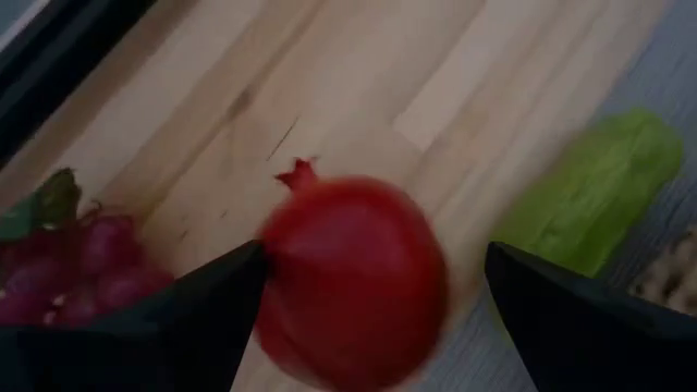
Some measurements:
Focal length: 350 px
Input: Which one is closer to the fingertips here, the green cucumber or the red pomegranate?
a. the red pomegranate
b. the green cucumber
Output: a
